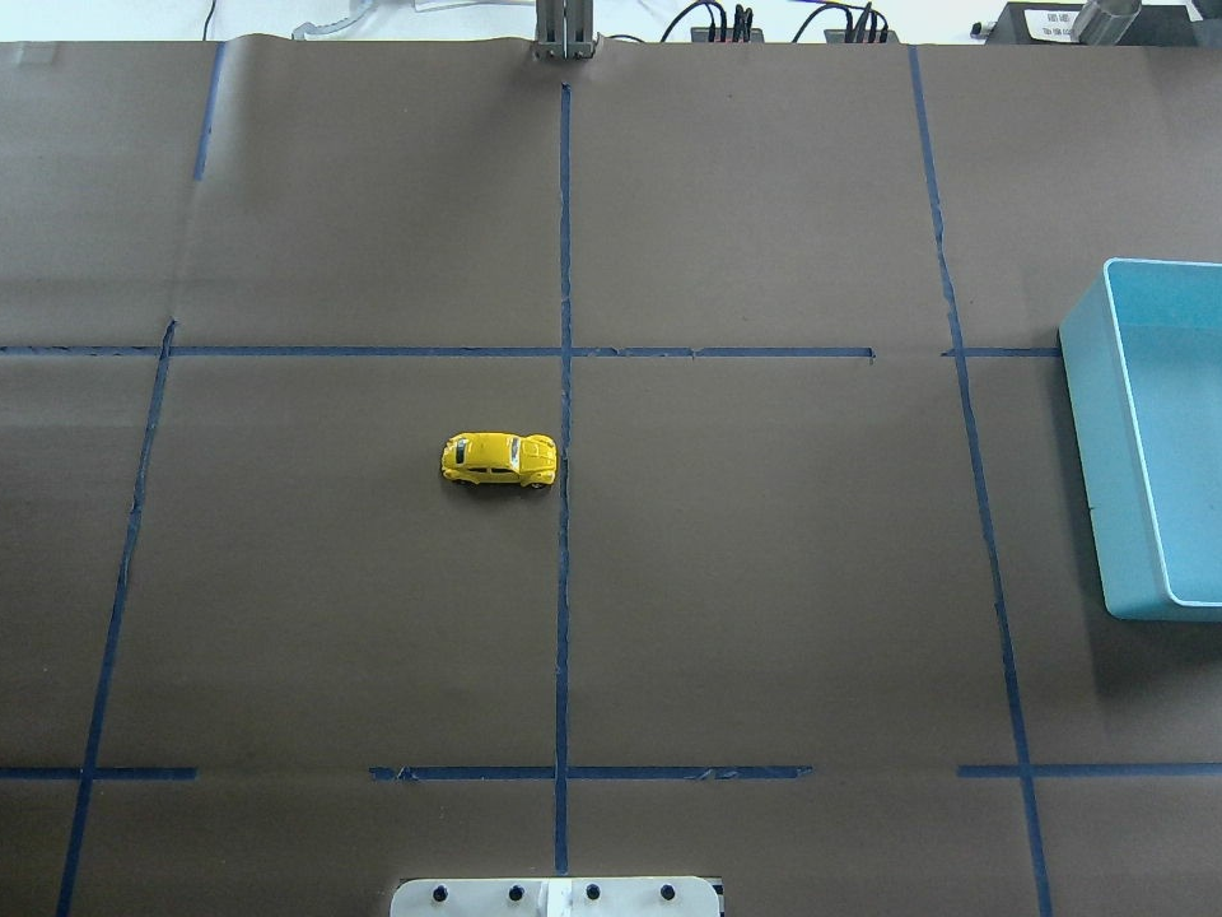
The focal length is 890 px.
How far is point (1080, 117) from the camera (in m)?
1.011
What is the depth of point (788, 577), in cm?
81.9
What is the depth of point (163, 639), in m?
0.792
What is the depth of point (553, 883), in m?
0.700
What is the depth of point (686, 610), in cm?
80.6
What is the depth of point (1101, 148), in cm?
99.0
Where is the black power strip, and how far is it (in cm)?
(698, 23), 118.3 cm
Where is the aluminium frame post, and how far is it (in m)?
(564, 29), 0.991 m
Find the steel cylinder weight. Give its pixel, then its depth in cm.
(1099, 22), 107.6 cm
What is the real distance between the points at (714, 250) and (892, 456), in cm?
28.3
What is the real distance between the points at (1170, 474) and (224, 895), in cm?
92.5
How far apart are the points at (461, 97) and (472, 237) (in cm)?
19.3
